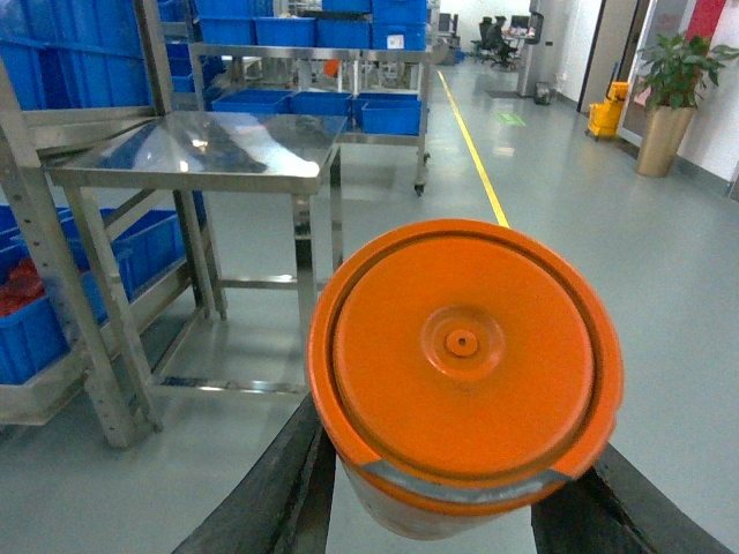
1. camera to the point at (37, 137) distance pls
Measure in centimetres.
90.2cm
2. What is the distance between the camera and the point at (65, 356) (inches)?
42.1in
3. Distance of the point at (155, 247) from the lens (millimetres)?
1555mm
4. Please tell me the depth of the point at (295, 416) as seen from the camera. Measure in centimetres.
7.9cm
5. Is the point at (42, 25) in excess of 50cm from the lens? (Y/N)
Y
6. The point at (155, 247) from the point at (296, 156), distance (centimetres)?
79.3cm
